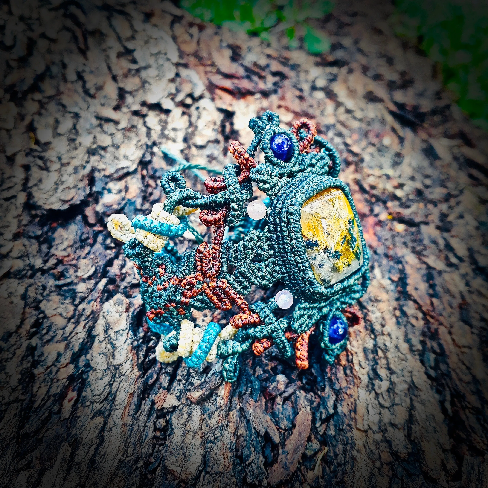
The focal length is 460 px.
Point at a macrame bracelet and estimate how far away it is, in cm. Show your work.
Position in the image: (254, 253)
Endpoints: (156, 349), (339, 169)
Size in pixels = sqrt((339 - 156)**2 + (349 - 169)**2) = 257 px
Real size ~ 6.2 cm
Depth = focal length * real size / size in pixels = 460 * 6.2 / 257 = 11.1 cm
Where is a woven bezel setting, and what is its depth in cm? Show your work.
Position in the image: (294, 239)
Endpoints: (296, 177), (315, 299)
Size in pixels = sqrt((315 - 296)**2 + (299 - 177)**2) = 123 px
Real size ~ 2.9 cm
Depth = focal length * real size / size in pixels = 460 * 2.9 / 123 = 10.8 cm
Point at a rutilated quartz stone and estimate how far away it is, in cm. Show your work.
Position in the image: (330, 236)
Endpoints: (323, 190), (336, 282)
Size in pixels = sqrt((336 - 323)**2 + (282 - 190)**2) = 93 px
Real size ~ 2.2 cm
Depth = focal length * real size / size in pixels = 460 * 2.2 / 93 = 10.9 cm
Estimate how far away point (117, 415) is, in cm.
11.1
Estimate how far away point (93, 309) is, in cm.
11.7
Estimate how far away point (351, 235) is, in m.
0.112
